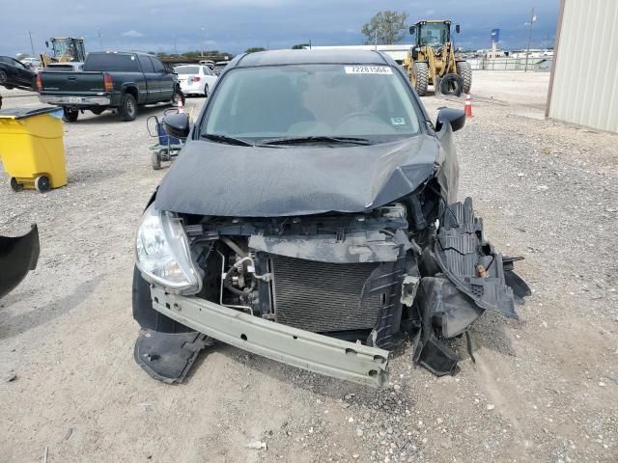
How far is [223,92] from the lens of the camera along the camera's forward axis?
3.97 metres

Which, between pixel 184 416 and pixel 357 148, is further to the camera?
pixel 357 148

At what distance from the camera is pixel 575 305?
12.4 feet

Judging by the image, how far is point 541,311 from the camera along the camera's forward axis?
3.71 meters

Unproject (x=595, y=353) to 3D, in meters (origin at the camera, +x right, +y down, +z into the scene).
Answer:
(1.85, 0.79, 3.21)

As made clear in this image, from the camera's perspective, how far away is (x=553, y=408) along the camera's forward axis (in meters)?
2.73

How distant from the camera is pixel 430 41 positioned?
21.6 m

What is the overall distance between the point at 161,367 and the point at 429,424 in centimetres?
160

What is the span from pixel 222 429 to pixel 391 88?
2782 mm

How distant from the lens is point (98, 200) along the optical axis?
6898mm

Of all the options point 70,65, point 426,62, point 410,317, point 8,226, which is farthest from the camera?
point 426,62

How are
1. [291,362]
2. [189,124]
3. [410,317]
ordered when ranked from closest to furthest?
[291,362], [410,317], [189,124]

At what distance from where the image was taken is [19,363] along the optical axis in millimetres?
3227

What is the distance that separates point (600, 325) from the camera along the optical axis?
138 inches

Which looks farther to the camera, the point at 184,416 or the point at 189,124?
the point at 189,124

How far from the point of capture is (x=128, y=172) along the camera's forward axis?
8625 millimetres

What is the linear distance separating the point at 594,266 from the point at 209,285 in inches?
136

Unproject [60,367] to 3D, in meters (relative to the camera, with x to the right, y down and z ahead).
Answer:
(-1.59, 0.87, 3.17)

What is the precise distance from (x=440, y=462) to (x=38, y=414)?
7.15 feet

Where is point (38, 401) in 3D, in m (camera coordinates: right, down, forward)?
(-1.56, 0.98, 2.86)

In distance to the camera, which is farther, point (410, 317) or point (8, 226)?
point (8, 226)

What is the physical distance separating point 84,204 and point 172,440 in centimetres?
500

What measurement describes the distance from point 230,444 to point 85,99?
1292 cm
